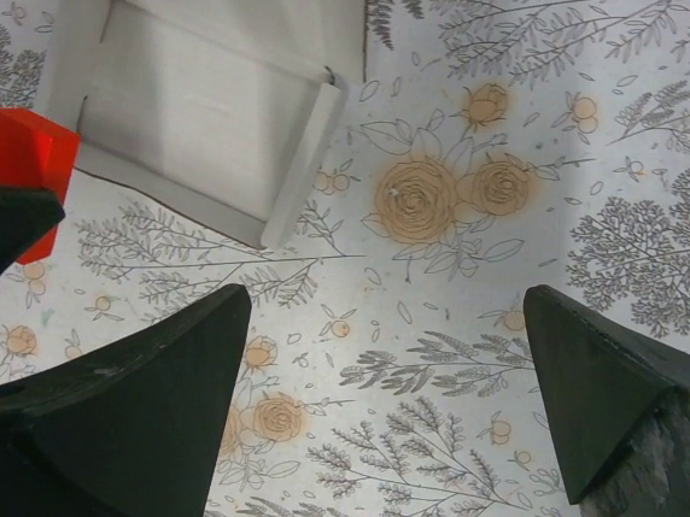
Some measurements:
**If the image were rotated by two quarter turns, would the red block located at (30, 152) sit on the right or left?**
right

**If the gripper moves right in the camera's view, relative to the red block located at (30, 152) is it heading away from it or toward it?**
away from it

